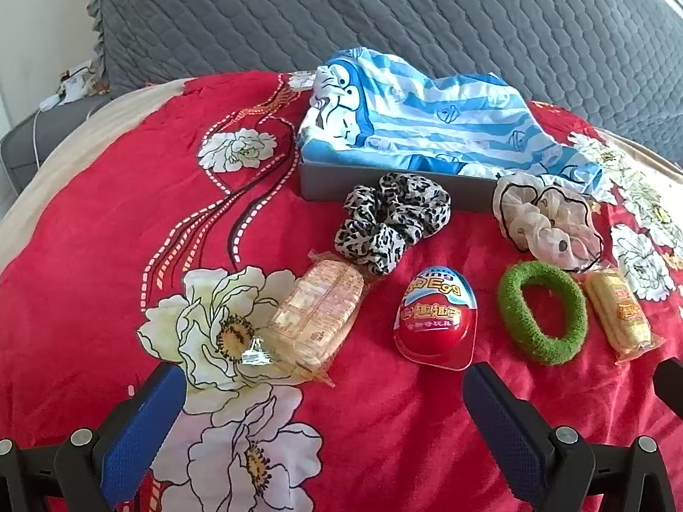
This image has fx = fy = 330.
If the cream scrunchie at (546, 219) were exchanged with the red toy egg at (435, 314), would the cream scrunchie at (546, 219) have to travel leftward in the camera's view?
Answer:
yes
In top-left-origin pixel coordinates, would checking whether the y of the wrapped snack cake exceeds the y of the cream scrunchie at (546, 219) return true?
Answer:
yes
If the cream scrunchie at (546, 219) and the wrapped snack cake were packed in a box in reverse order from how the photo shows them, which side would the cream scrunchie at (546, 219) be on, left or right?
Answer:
left
